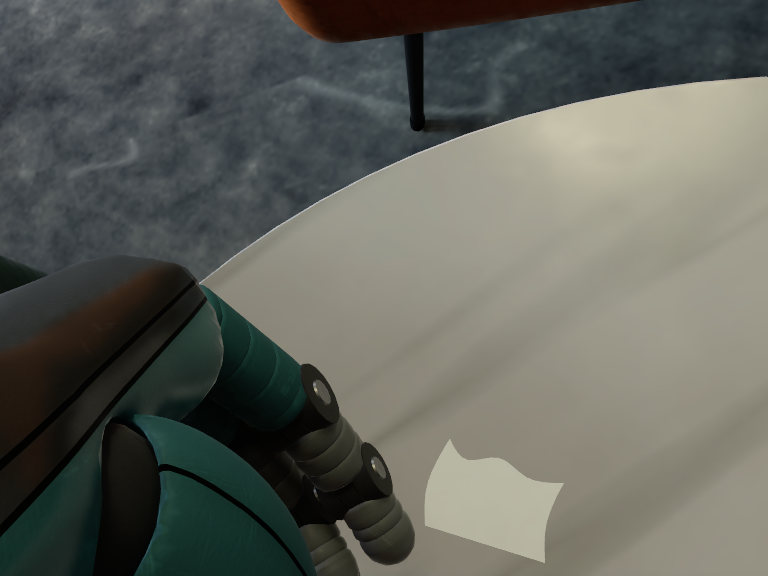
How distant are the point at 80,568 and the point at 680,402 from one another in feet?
0.638

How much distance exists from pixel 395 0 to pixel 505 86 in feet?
0.959

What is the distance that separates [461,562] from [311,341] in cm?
8.9

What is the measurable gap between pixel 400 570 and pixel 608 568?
6.4 centimetres

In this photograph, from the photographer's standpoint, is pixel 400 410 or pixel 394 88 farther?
pixel 394 88

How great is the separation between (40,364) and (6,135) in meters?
1.128

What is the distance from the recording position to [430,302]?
25.3 cm

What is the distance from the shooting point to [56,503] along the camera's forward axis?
6.9cm

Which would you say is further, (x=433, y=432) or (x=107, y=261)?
(x=433, y=432)

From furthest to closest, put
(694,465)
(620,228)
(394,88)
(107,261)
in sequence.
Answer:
(394,88), (620,228), (694,465), (107,261)

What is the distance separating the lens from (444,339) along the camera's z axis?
24.9 cm

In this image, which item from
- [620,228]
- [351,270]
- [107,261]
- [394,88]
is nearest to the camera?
[107,261]

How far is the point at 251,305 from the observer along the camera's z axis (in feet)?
0.891

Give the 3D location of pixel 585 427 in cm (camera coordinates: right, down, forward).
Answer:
(6.3, 4.4, 23.0)

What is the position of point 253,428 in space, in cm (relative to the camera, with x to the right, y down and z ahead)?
(-3.0, 3.2, 16.7)

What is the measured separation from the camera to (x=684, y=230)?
236 millimetres

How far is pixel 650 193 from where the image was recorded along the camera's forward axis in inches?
9.52

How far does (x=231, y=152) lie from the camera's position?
0.950 m

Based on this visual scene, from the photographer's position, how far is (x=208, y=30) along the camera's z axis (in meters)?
1.006

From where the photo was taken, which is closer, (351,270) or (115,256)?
(115,256)

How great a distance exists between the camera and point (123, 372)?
0.094m

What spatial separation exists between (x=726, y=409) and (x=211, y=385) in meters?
0.165

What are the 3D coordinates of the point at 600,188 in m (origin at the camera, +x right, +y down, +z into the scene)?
(0.073, -0.033, 0.247)
